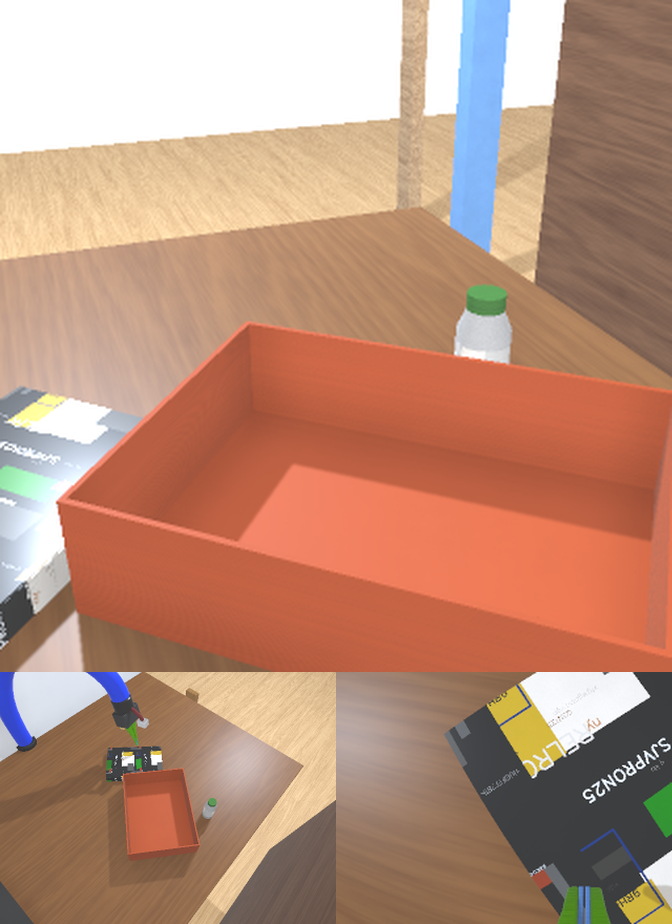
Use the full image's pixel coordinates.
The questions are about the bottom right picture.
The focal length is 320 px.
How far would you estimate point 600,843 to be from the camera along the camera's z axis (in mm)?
151

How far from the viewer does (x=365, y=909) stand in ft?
0.688

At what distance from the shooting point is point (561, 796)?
6.11 inches

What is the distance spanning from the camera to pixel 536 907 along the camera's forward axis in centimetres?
18.3

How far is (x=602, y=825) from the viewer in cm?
15.0

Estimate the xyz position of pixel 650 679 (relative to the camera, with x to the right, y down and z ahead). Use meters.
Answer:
(0.074, -0.062, 0.146)

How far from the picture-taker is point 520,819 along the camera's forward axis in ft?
0.523

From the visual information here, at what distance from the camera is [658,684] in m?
0.145

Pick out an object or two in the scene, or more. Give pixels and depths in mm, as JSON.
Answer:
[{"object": "book", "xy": [659, 806], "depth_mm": 144}]

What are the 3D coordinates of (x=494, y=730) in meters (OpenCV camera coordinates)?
(-0.006, -0.034, 0.163)

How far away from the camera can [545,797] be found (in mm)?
157
